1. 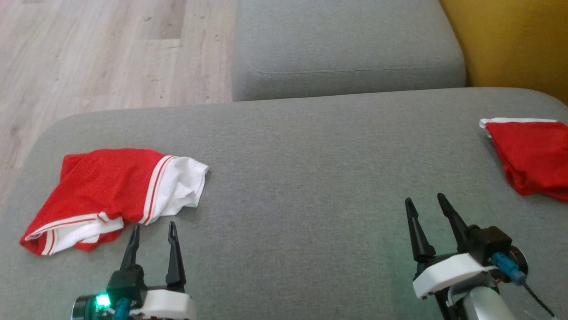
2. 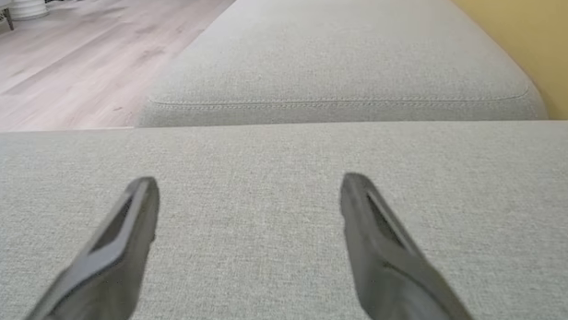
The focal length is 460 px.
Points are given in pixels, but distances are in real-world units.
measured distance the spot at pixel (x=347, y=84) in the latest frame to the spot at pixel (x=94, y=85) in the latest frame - 1.39 m.
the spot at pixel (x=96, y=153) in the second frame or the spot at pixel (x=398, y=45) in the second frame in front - The spot at pixel (x=96, y=153) in the second frame.
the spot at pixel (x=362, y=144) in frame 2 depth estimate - 0.38 m.
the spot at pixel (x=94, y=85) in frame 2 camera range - 1.71 m.
